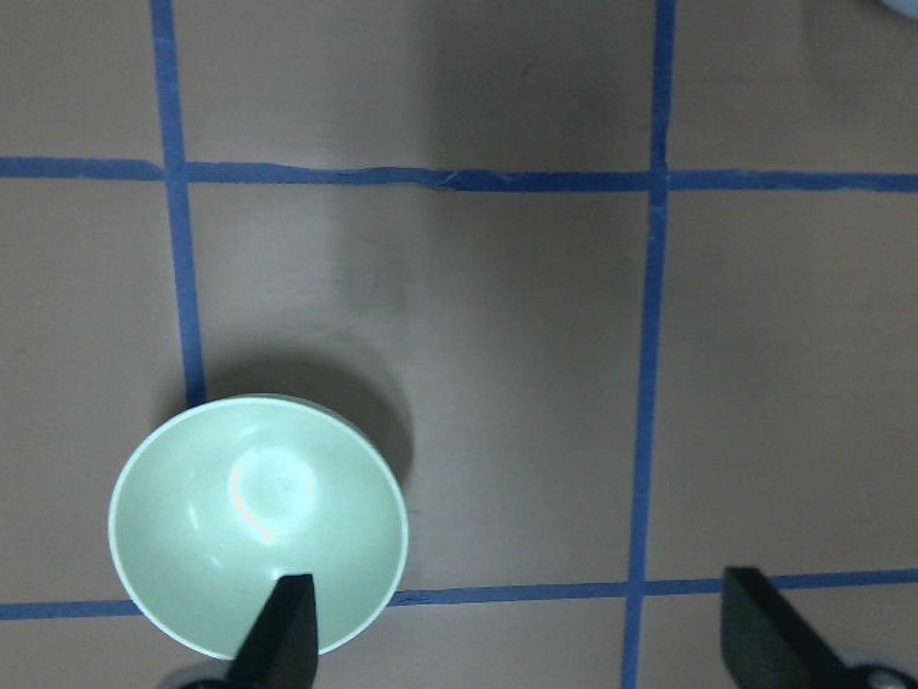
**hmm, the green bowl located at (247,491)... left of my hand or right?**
left

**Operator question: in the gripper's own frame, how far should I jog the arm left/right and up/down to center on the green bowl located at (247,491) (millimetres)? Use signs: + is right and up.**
[-129, -41]

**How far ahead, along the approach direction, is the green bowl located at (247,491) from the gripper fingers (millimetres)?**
190

